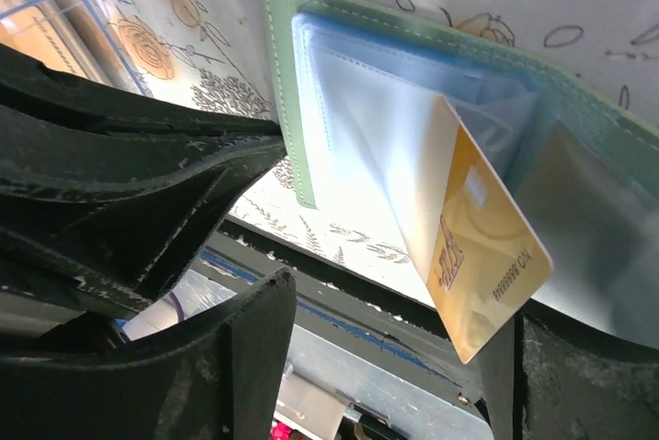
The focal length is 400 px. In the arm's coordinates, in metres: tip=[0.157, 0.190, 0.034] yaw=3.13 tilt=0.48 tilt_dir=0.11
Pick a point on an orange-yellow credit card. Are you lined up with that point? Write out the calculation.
Orange-yellow credit card: at (491, 268)
Going straight down, the gripper lands at: (398, 242)
Gap right in the image ≈ 0.036 m
Gap up in the image ≈ 0.039 m (measured parallel to the ground, though from here the point appears below the landing spot)
Image right, in the arm's axes = (cos(yaw), sin(yaw)) = (cos(3.13), sin(3.13)) = (-1.000, 0.012)
Image up, in the arm's axes = (-sin(yaw), cos(yaw)) = (-0.012, -1.000)
Move = gap right · image right + gap up · image up = 0.036 · (-1.000, 0.012) + 0.039 · (-0.012, -1.000) = (-0.036, -0.039) m
Goal = tip + move = (0.157, 0.190) + (-0.036, -0.039) = (0.121, 0.151) m
Length of the move = √((-0.036)² + (-0.039)²) = 0.053 m
Lined up (within 0.02 m)? 0.053 ≥ 0.02, so no
